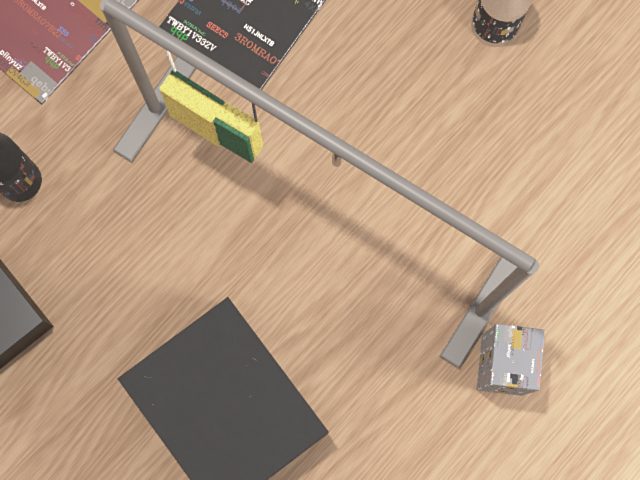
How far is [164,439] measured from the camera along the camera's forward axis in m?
1.503

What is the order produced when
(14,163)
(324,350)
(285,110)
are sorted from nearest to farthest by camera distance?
(285,110)
(14,163)
(324,350)

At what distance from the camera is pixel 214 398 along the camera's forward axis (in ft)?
4.960

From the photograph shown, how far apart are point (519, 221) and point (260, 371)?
41.3cm

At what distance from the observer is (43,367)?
161.6 centimetres

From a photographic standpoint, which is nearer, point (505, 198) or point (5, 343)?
point (5, 343)

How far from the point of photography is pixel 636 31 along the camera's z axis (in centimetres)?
170.1

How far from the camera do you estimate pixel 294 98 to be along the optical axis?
1.683 metres

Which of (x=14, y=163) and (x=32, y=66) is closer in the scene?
(x=14, y=163)

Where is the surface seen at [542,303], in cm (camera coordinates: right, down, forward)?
(29.6, 8.4, 163.4)

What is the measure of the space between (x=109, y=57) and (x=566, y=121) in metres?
0.634

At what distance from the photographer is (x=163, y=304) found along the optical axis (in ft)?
5.353

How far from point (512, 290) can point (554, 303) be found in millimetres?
286

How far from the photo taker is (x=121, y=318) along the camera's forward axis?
1.628 metres

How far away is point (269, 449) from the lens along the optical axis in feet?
4.925

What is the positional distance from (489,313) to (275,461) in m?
0.349

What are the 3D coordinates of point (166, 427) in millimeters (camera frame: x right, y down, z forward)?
(-188, 230, 1505)
